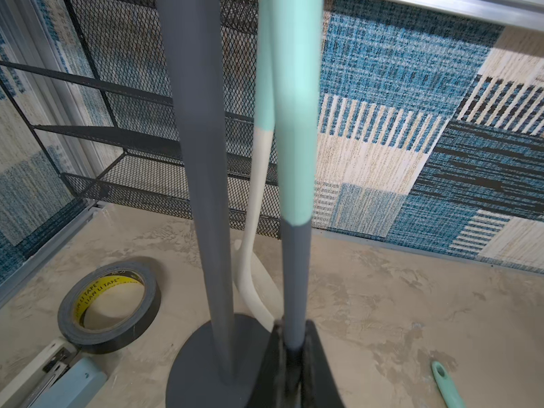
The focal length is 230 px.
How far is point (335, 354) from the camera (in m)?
0.32
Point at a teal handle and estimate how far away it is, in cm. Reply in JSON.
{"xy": [454, 399], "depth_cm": 29.7}
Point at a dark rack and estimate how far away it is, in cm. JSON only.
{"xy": [143, 179], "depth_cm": 46.9}
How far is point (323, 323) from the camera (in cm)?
35.1
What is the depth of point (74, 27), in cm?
32.7
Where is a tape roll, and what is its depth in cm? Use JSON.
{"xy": [103, 340], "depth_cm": 26.8}
